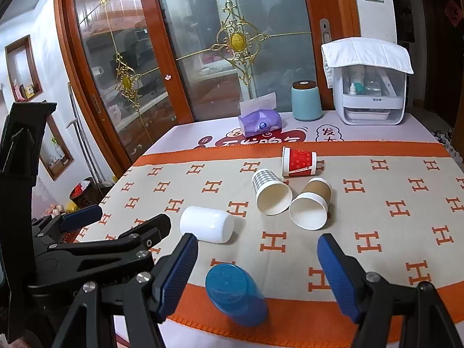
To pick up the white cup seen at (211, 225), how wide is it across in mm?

Approx. 61 millimetres.

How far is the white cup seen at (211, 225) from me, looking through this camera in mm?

Approx. 352 millimetres.

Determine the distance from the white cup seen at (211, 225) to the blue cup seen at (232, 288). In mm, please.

Approx. 160 millimetres.

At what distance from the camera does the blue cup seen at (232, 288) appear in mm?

Approx. 208 millimetres.

